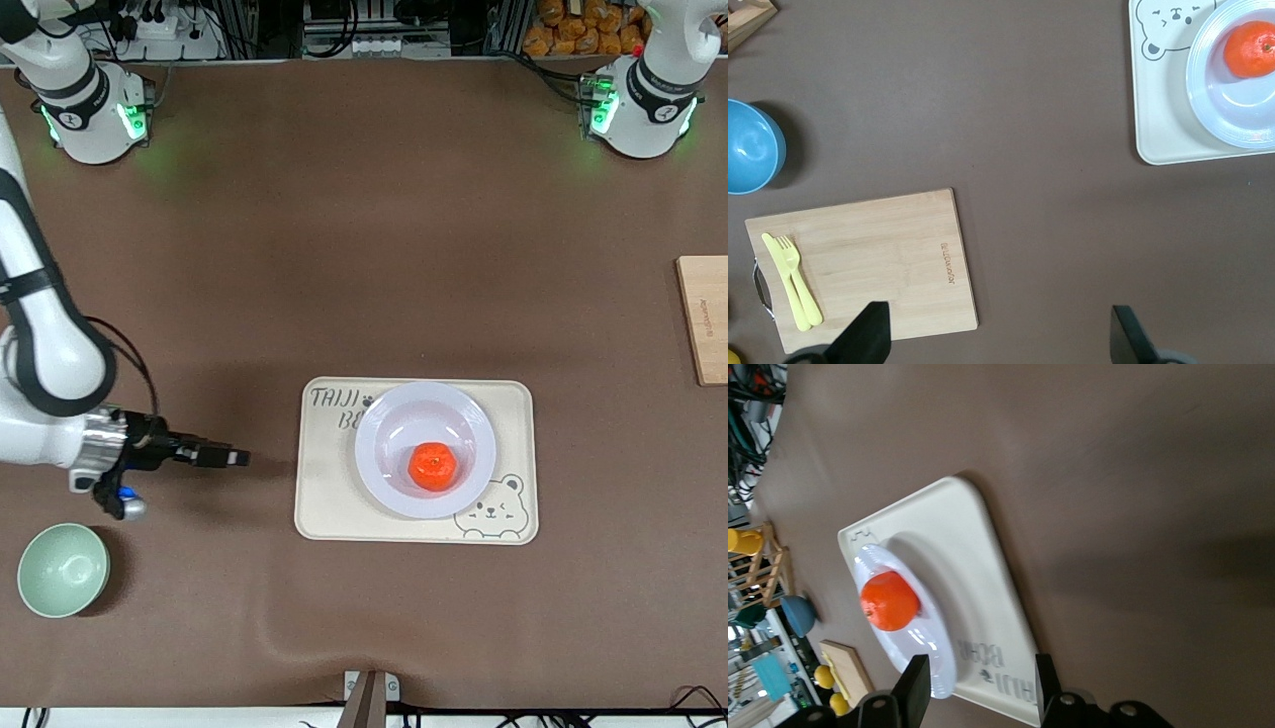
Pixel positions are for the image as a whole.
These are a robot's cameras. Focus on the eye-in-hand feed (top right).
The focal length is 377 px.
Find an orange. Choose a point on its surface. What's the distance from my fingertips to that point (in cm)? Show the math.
Where the fingertips would meet: at (1000, 326), depth ≈ 16.4 cm
Orange: at (1254, 47), depth ≈ 50.2 cm
Ahead = object depth − fingertip depth = 50.2 − 16.4 = 33.8 cm
Right of the fingertips ≈ 32.2 cm
Down from the fingertips ≈ -24.6 cm
Total distance = √(ahead² + right² + down²) = √(33.8² + 32.2² + (-24.6)²) = 52.8 cm
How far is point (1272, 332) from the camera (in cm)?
63.1
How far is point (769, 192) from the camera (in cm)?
58.7
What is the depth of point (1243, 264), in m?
0.608
